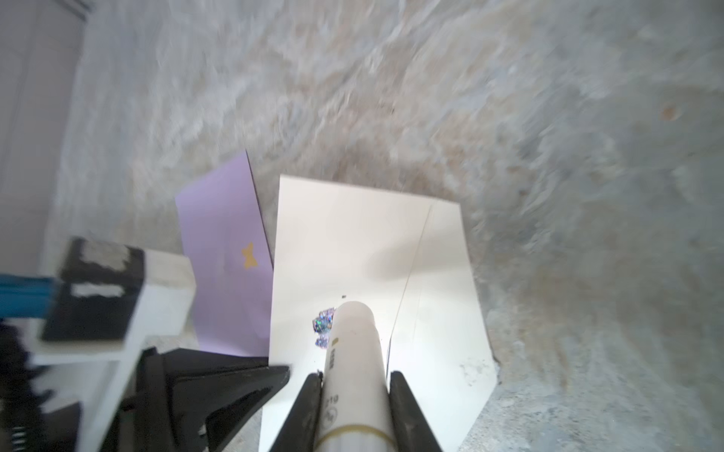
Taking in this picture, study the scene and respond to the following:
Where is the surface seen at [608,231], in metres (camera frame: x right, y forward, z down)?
(0.163, 0.160, -0.007)

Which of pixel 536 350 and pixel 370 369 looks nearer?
pixel 370 369

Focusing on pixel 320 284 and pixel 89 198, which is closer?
pixel 320 284

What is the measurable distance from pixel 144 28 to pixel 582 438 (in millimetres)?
669

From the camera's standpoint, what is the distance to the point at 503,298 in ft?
0.578

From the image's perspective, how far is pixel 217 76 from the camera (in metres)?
0.317

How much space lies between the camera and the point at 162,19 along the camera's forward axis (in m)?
0.380

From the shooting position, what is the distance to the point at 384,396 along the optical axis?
0.080m

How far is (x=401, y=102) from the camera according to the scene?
0.727 ft

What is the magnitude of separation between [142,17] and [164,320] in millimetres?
527

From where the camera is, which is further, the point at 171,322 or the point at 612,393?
the point at 612,393

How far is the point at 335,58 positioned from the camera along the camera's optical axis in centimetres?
25.4

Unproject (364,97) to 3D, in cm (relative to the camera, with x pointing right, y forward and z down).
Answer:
(1.4, 23.6, -12.7)

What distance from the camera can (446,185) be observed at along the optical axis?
199 mm

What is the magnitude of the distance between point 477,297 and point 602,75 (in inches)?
6.38

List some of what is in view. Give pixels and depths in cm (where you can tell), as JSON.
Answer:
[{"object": "lilac letter", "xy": [223, 254], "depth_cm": 27.4}, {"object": "white glue stick", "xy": [353, 344]}]

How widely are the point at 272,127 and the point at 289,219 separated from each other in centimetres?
14.6

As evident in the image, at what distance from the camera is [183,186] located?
31.6cm
